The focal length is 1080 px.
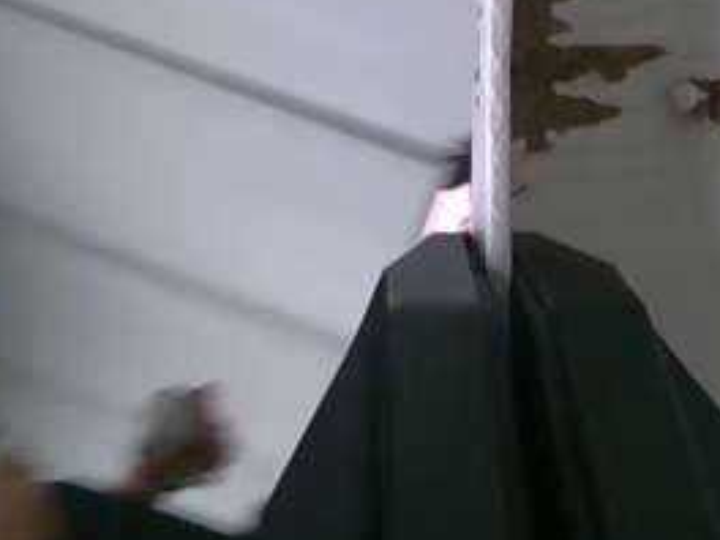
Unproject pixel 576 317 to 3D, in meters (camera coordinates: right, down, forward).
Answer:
(0.016, 0.003, 0.078)

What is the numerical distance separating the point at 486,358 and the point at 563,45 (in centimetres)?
5.2

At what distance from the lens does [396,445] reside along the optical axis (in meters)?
0.068

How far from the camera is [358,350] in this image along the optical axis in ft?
0.265

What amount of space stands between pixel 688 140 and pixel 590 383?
0.053m

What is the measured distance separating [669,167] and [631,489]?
0.193 feet

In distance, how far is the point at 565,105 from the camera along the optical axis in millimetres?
116

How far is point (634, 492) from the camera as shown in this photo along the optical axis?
65mm

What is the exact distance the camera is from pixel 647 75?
0.378 ft

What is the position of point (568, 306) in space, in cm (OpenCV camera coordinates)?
(1.5, 0.3, 7.9)

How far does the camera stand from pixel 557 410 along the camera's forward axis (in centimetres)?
7.1

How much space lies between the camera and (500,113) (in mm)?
92

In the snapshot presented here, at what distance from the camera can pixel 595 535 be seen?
0.064 m

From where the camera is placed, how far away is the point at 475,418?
0.230 ft

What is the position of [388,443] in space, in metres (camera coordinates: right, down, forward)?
(0.002, 0.011, 0.069)

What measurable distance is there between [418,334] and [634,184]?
4.8cm
